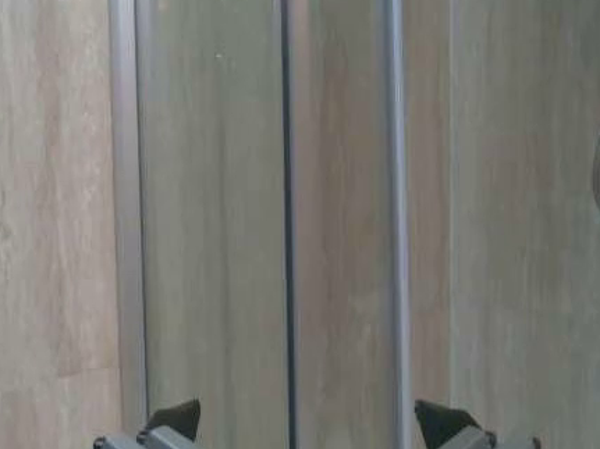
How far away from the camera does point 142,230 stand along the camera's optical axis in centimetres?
66.8

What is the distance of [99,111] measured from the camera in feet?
2.196

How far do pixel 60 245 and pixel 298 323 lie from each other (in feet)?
1.365

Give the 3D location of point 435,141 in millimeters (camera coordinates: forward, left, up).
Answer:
(1173, -340, 157)

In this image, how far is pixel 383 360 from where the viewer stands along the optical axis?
1.159ft

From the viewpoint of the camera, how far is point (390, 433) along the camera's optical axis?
1.147 feet

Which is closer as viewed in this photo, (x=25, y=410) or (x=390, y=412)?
(x=390, y=412)

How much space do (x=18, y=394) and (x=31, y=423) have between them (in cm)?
3.6

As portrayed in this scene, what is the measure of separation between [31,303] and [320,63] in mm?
482

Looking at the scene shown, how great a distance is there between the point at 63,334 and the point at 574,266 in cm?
98.0

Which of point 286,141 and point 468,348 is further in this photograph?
point 468,348

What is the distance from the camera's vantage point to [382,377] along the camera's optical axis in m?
0.354

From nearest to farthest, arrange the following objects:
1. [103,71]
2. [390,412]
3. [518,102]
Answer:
[390,412]
[103,71]
[518,102]

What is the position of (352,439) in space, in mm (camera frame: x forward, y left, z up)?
(367, -43, -133)

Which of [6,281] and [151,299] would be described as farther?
[151,299]

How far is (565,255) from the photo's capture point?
0.983 m

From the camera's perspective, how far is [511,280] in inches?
42.01

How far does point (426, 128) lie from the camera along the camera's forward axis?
115.2 centimetres

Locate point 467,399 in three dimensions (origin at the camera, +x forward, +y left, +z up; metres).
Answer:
(1.129, -0.418, -0.330)

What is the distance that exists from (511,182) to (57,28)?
952 millimetres

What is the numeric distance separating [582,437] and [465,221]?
43.8cm

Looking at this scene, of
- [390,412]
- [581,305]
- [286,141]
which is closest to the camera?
[390,412]

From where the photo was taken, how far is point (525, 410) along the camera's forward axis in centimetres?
102.9
